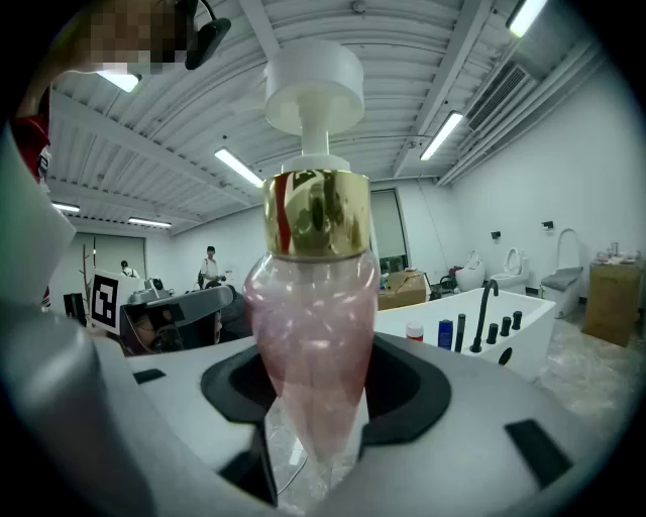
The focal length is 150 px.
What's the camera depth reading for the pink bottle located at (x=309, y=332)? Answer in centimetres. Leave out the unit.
6
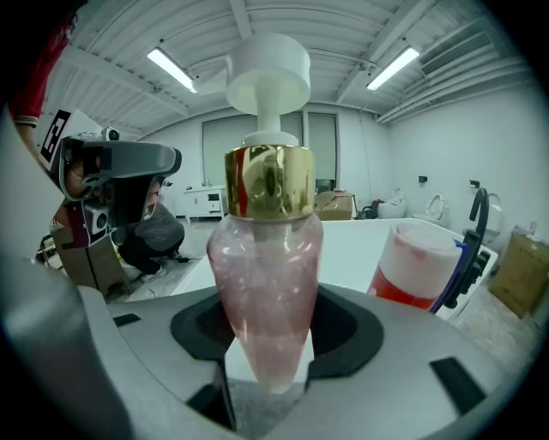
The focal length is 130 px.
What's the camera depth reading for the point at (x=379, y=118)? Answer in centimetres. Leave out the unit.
228
